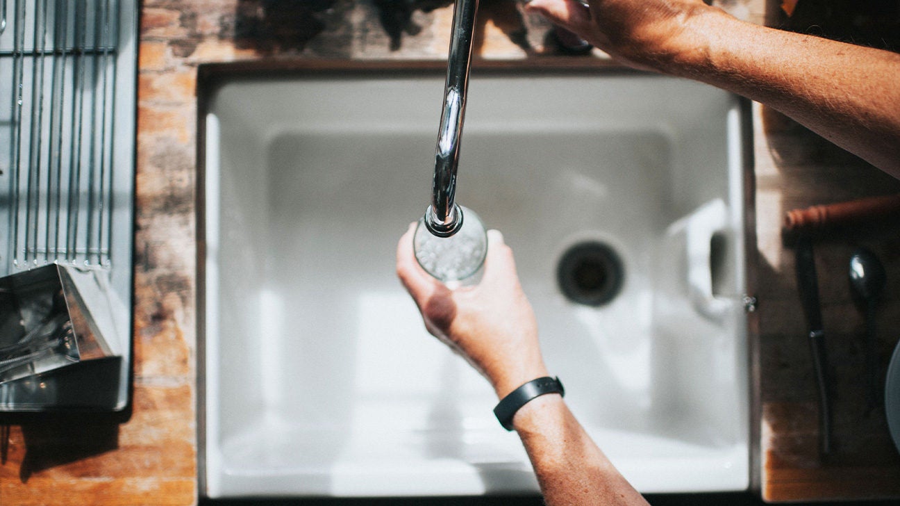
Query: The spot at (266,382) is it farther from camera than the spoon? Reply YES or NO.
Result: YES
Query: whats closer to the camera the black wristwatch or the sink basin
Result: the black wristwatch
Query: What's the range from the camera to the metal utensil near (815,333)? A rough figure will do.
Result: 56 centimetres
Query: How far does the glass of water near (453,250) sit from the sink basin near (549,200)? A rough figure will do.
Result: 23 centimetres
Query: whether the spot at (805,110) is farther from the viewer than the glass of water
Reply YES or NO.
Result: NO
Query: Please compute the straight-line distance between the metal utensil near (815,333) and the spoon near (867,302). A rough figure will do.
Result: 6 centimetres
Query: What depth does the camera see the spot at (880,233) at? A rough figure will do.
Result: 57 centimetres
Query: please estimate depth for the spot at (201,70)
A rough figure will do.
Result: 57 centimetres
